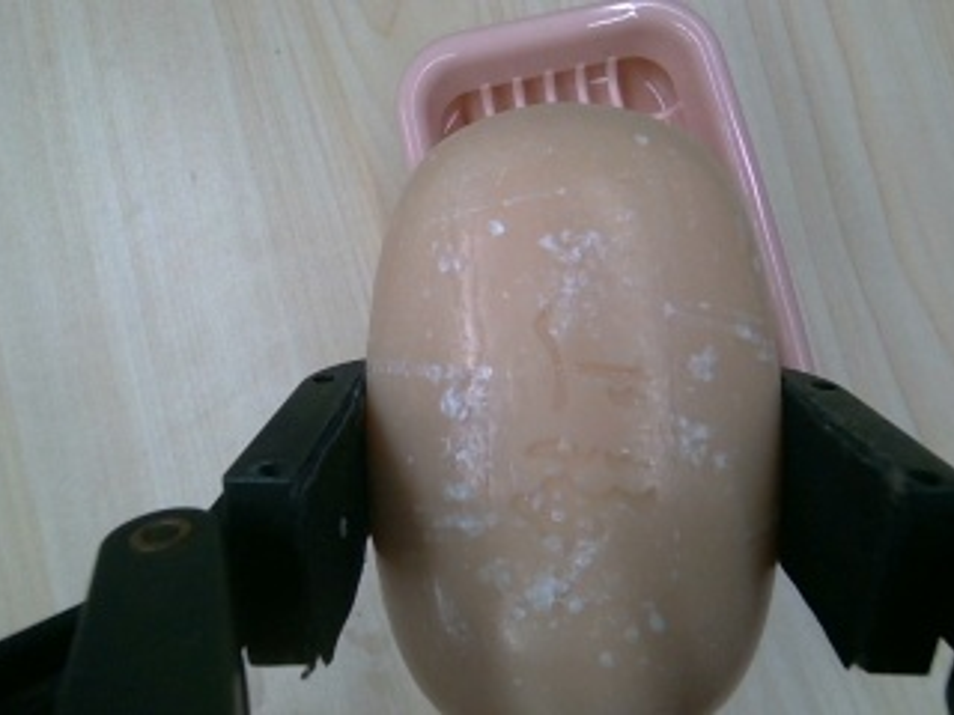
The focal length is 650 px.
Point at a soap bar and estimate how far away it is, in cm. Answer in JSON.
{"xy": [573, 409], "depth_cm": 6.9}
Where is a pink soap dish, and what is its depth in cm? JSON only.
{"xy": [624, 55], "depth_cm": 16.6}
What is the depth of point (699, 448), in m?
0.070
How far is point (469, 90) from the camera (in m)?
0.164
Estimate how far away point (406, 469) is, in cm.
7.5
